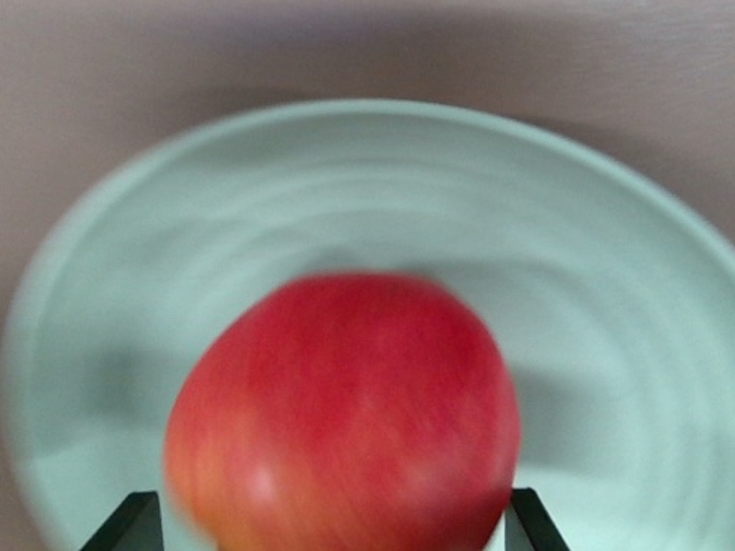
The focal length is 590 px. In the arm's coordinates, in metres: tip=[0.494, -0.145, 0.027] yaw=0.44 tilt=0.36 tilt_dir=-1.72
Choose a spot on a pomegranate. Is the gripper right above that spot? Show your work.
Pomegranate: at (347, 446)
Spot straight below the gripper: (334, 502)
Gap right in the picture ≈ 0.012 m
Gap up in the picture ≈ 0.043 m
Picture right, in the arm's axes = (cos(yaw), sin(yaw)) = (cos(0.44), sin(0.44)) = (0.905, 0.426)
Picture up, in the arm's axes = (-sin(yaw), cos(yaw)) = (-0.426, 0.905)
Move = gap right * picture right + gap up * picture up = 0.012 * (0.905, 0.426) + 0.043 * (-0.426, 0.905) = (-0.007, 0.044) m
Goal = tip + move = (0.494, -0.145) + (-0.007, 0.044) = (0.487, -0.101) m
Length of the move = sqrt((-0.007)^2 + 0.044^2) = 0.045 m
Lined up (within 0.02 m)? 0.045 >= 0.02, so no
